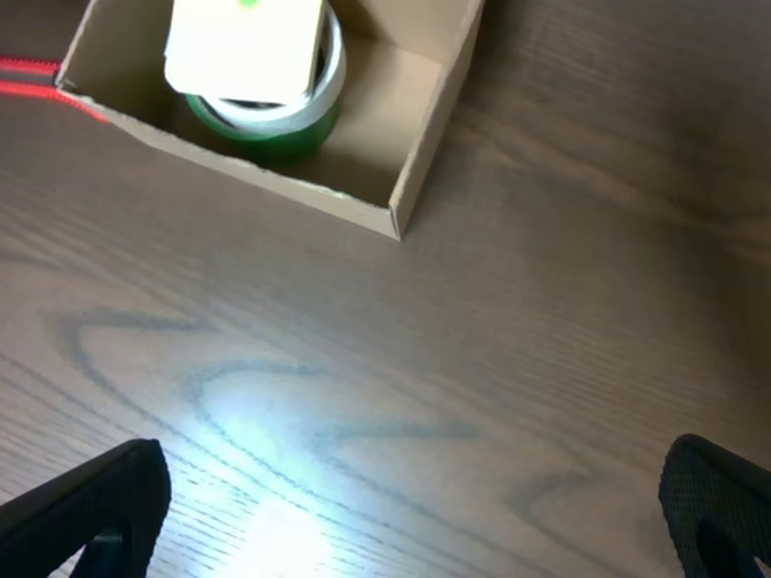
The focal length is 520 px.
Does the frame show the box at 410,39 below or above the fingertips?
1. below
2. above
2
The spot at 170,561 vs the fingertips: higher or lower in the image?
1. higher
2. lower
2
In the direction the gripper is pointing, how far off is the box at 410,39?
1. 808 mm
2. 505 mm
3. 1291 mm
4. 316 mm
4
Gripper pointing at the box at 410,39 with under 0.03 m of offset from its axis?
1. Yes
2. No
2
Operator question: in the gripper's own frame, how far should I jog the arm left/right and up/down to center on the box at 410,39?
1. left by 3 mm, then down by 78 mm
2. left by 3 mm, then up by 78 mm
2
